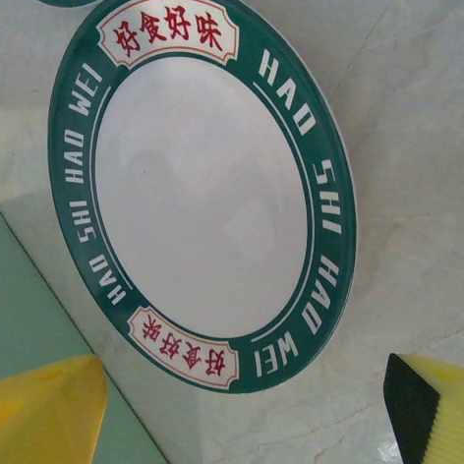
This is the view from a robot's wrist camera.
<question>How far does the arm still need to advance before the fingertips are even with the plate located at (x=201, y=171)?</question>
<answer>Something like 104 millimetres.</answer>
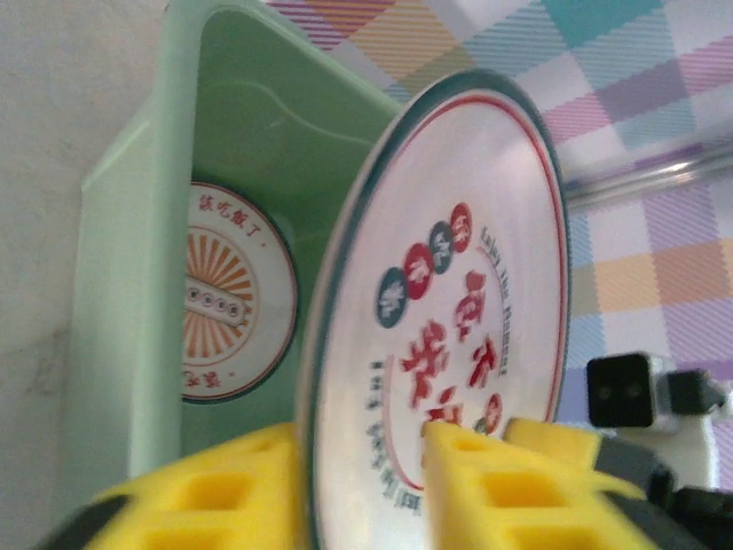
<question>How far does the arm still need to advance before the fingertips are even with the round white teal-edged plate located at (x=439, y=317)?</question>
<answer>Something like 55 millimetres.</answer>
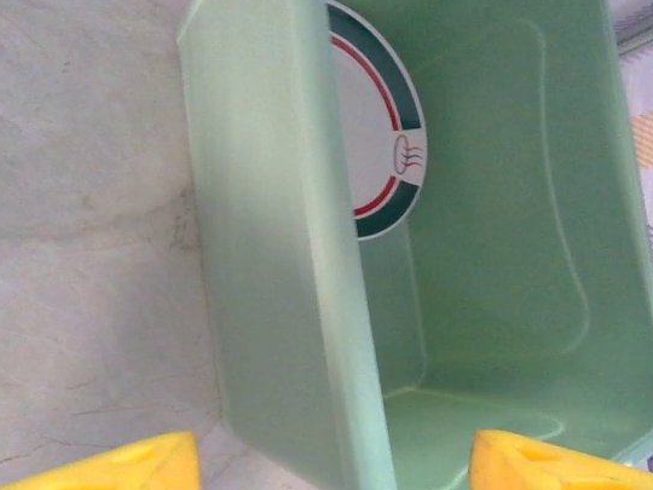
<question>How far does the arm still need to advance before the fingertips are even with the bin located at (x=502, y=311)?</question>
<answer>Something like 260 millimetres.</answer>
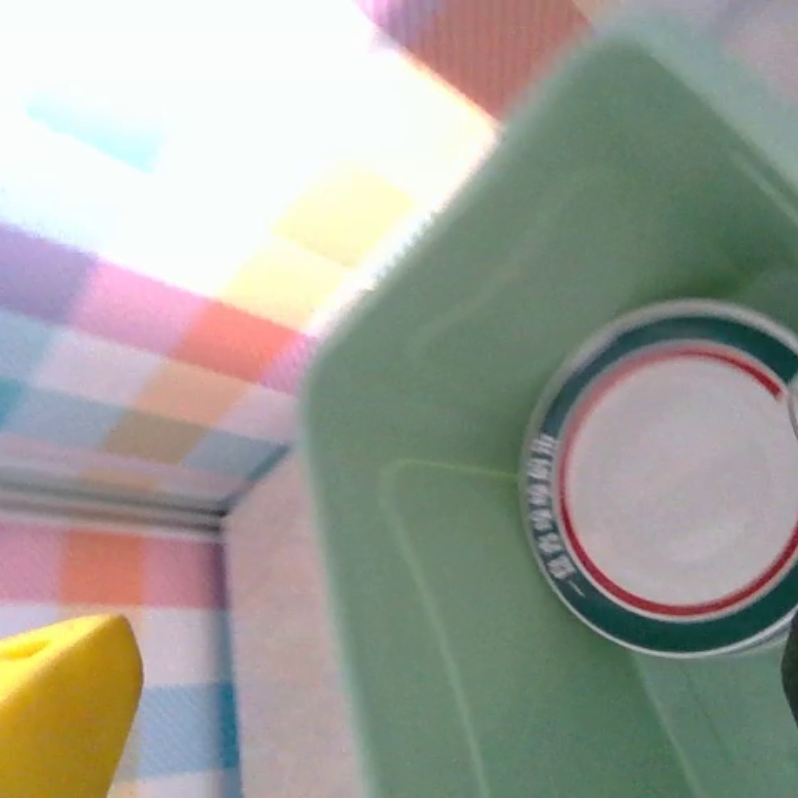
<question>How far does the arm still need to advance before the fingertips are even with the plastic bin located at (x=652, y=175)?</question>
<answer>Something like 250 millimetres.</answer>
